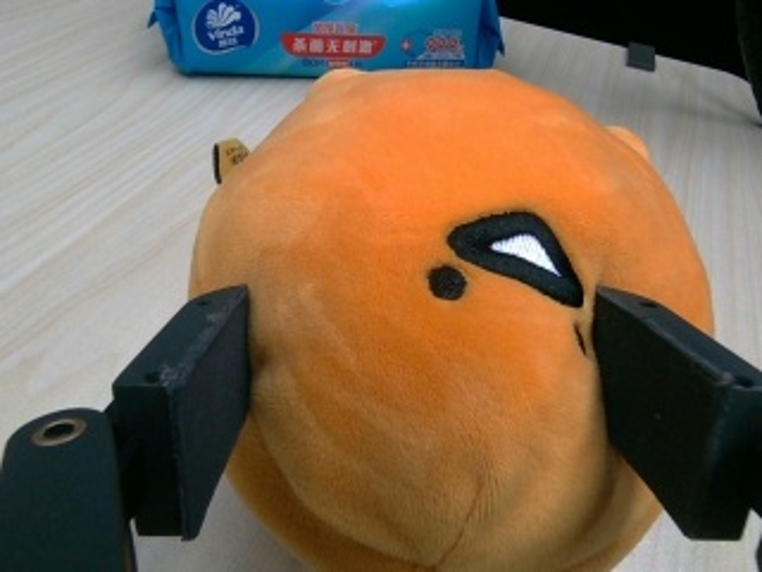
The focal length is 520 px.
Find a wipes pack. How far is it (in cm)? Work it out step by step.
Location: (229, 36)
Edge pixels: (165, 38), (501, 38)
Span in pixels = 501 − 165 = 336 px
Actual span ≈ 20.3 cm
Depth = focal length × actual span / span in pixels = 520 × 20.3 / 336 = 31.4 cm
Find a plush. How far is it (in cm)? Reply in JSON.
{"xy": [422, 222], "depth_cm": 8.1}
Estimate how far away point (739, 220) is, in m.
0.26
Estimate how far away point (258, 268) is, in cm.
8.6
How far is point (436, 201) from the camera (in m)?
0.08
